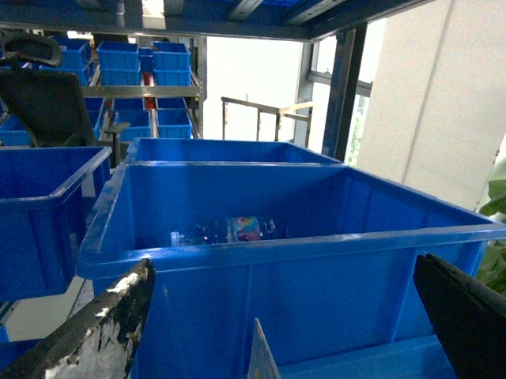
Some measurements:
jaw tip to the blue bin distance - 19.0 centimeters
